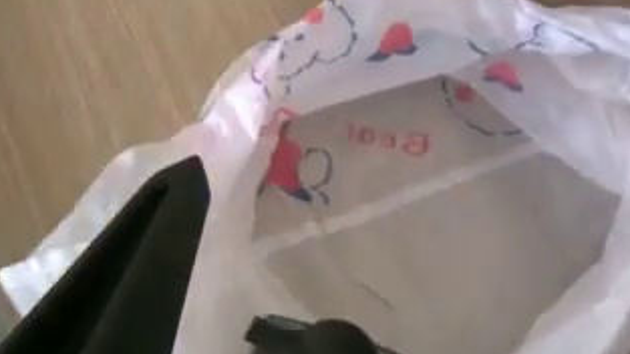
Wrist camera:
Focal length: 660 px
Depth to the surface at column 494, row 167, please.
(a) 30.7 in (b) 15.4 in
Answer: b
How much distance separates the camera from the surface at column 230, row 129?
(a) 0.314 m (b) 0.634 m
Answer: a
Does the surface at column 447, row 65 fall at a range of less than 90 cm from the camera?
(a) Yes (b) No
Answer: a
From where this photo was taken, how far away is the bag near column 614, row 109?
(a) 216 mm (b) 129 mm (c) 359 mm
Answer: c
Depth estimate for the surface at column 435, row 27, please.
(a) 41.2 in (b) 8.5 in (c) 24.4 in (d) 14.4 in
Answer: d
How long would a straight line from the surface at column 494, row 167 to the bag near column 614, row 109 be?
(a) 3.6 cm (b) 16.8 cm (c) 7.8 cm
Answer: c
